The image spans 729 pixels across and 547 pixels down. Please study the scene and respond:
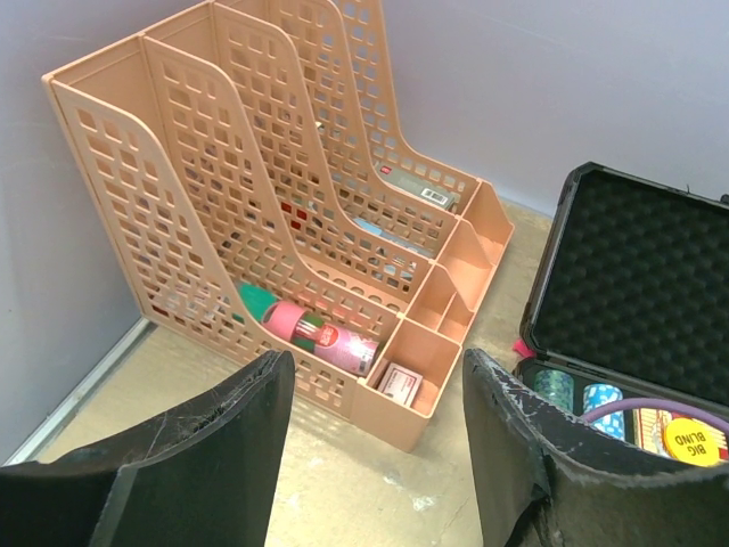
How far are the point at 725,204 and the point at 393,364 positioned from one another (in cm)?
38.6

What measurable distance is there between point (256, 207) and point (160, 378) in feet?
0.645

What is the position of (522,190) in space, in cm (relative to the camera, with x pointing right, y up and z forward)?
(23.9, 12.5, 72.5)

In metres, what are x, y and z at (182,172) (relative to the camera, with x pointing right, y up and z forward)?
(-0.168, 0.094, 0.470)

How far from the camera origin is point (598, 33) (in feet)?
1.776

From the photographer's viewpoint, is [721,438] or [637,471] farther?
[721,438]

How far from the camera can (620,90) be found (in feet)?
1.873

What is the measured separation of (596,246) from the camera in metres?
0.508

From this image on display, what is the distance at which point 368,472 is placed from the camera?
458 mm

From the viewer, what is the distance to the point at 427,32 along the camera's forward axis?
62.6cm

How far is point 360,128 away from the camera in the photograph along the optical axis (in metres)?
0.541

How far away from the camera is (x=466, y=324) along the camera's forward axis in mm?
539

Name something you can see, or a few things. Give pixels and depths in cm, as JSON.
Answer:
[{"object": "open case", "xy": [699, 284], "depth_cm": 49.8}]

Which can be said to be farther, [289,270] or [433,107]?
[433,107]

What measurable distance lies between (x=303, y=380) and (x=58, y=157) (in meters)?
0.275

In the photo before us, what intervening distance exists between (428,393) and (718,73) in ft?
1.571

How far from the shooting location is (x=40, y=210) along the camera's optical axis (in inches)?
15.88

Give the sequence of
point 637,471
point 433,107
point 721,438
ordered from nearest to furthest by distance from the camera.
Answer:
point 637,471
point 721,438
point 433,107
